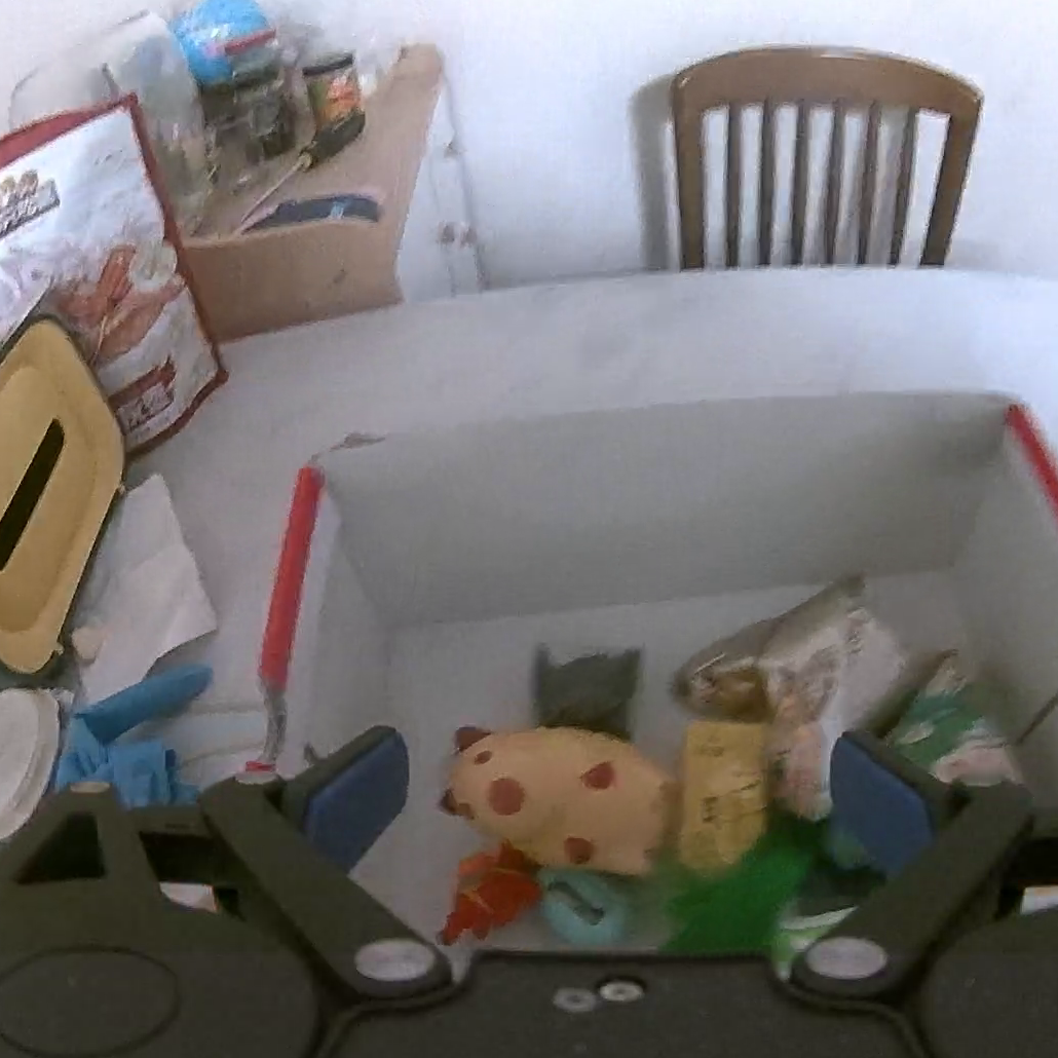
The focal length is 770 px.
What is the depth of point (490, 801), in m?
0.234
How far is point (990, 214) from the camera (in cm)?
115.8
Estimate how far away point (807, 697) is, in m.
0.257
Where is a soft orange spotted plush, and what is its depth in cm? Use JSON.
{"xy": [574, 799], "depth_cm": 23.9}
